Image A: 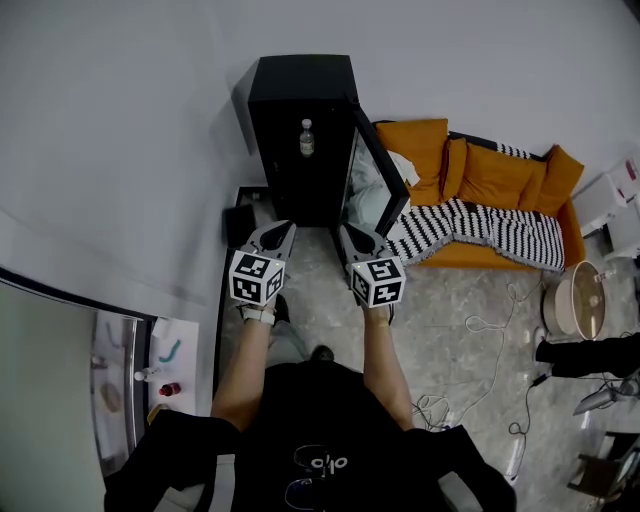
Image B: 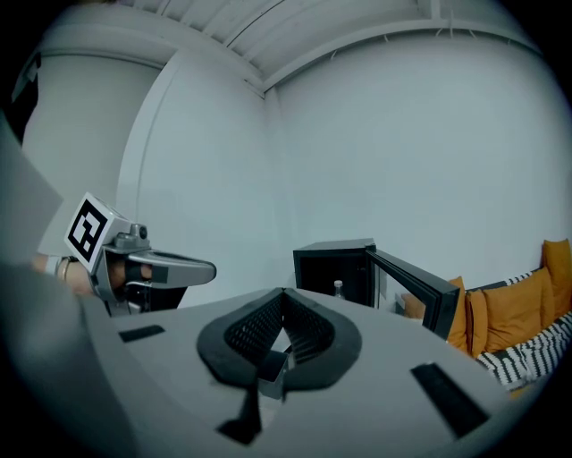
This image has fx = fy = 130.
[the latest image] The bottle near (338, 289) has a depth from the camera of 61.4 cm.
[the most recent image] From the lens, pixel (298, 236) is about 104.3 cm away.
